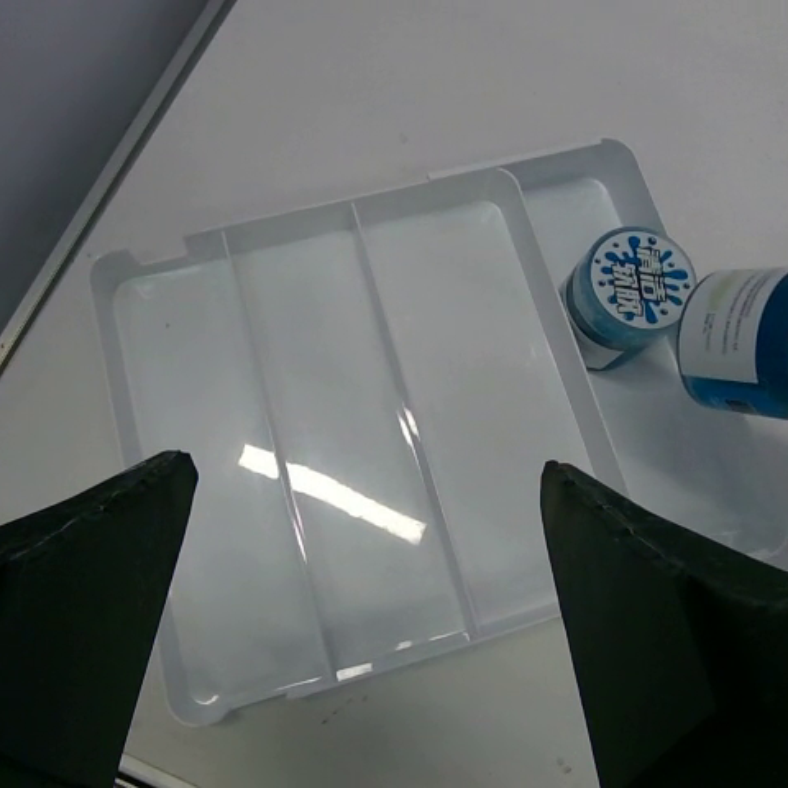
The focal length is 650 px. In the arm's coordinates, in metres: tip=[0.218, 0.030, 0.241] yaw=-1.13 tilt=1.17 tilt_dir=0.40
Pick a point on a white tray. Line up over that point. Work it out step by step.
White tray: pixel (361, 365)
Where the gripper would land: (344, 541)
Error right in the picture ≈ 0.008 m
Error up in the picture ≈ 0.106 m
Picture right, in the arm's axes = (cos(yaw), sin(yaw)) = (cos(-1.13), sin(-1.13)) = (0.427, -0.904)
Picture up, in the arm's axes = (-sin(yaw), cos(yaw)) = (0.904, 0.427)
Move = error right × picture right + error up × picture up = 0.008 × (0.427, -0.904) + 0.106 × (0.904, 0.427) = (0.099, 0.038) m
Goal = tip + move = (0.218, 0.030) + (0.099, 0.038) = (0.317, 0.068) m
Distance to move = √(0.099² + 0.038²) = 0.106 m
Lined up to begin with (within 0.02 m)? 0.106 ≥ 0.02, so no
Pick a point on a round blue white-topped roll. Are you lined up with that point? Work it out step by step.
Round blue white-topped roll: pixel (627, 291)
Where the gripper would land: (344, 541)
Error right in the picture ≈ 0.148 m
Error up in the picture ≈ 0.128 m
Picture right, in the arm's axes = (cos(yaw), sin(yaw)) = (cos(-1.13), sin(-1.13)) = (0.427, -0.904)
Picture up, in the arm's axes = (-sin(yaw), cos(yaw)) = (0.904, 0.427)
Move = error right × picture right + error up × picture up = 0.148 × (0.427, -0.904) + 0.128 × (0.904, 0.427) = (0.179, -0.079) m
Goal = tip + move = (0.218, 0.030) + (0.179, -0.079) = (0.397, -0.049) m
Distance to move = √(0.179² + (-0.079)²) = 0.196 m
Lined up (within 0.02 m)? 0.196 ≥ 0.02, so no
